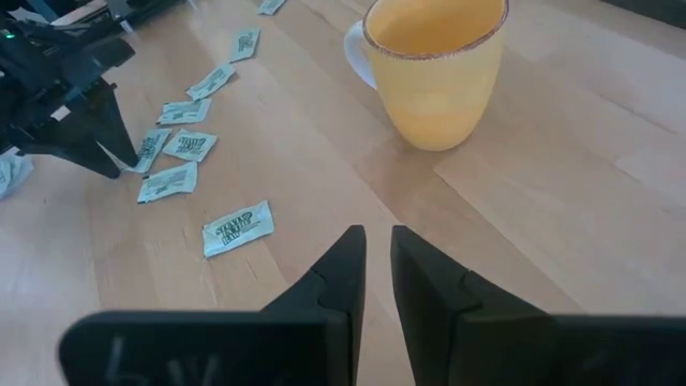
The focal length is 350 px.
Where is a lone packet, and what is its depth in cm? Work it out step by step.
Pixel: (238, 227)
Edges: (202, 243), (271, 215)
Span in pixels = sqrt((271 - 202)^2 + (243 - 215)^2) = 74 px
True span: about 6.1 cm
Distance = focal length * true span / span in pixels = 350 * 6.1 / 74 = 28.9 cm
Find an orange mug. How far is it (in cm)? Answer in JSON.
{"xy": [434, 67], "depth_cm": 19.8}
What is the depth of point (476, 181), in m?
0.260
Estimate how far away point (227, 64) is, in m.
0.425
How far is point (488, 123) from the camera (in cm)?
28.6
